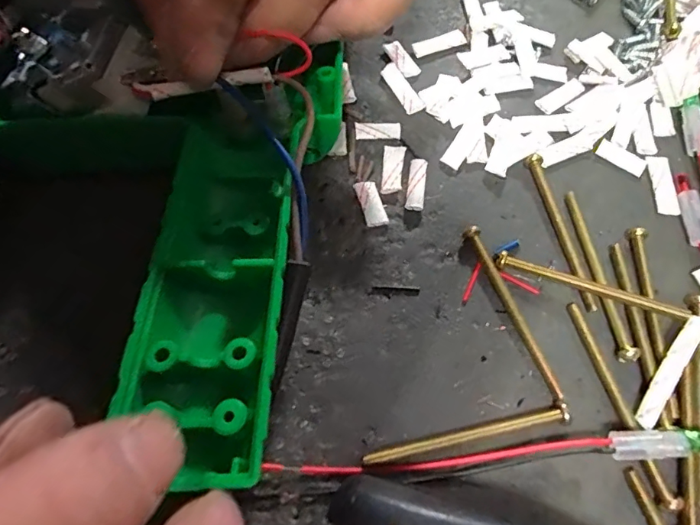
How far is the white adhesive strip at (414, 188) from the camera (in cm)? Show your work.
Endpoints: (420, 158), (413, 211)
Actual span ≈ 1.9 cm
Span in the image = √((420 − 413)² + (211 − 158)²) = 53 px
Focal length ≈ 480 px
Distance from the camera = focal length × actual span / span in the image = 480 × 1.9 / 53 = 17.2 cm
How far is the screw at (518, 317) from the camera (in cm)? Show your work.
Endpoints: (468, 227), (560, 405)
Actual span ≈ 6.1 cm
Span in the image = √((560 − 468)² + (405 − 227)²) = 200 px
Distance from the camera = focal length × actual span / span in the image = 480 × 6.1 / 200 = 14.6 cm
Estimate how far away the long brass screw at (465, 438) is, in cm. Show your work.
Endpoints: (362, 460), (565, 411)
Actual span ≈ 5.5 cm
Span in the image = √((565 − 362)² + (460 − 411)²) = 209 px
Distance from the camera = focal length × actual span / span in the image = 480 × 5.5 / 209 = 12.6 cm
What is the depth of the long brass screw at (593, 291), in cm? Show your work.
Endpoints: (495, 258), (691, 317)
Actual span ≈ 6.3 cm
Span in the image = √((691 − 495)² + (317 − 258)²) = 205 px
Distance from the camera = focal length × actual span / span in the image = 480 × 6.3 / 205 = 14.8 cm
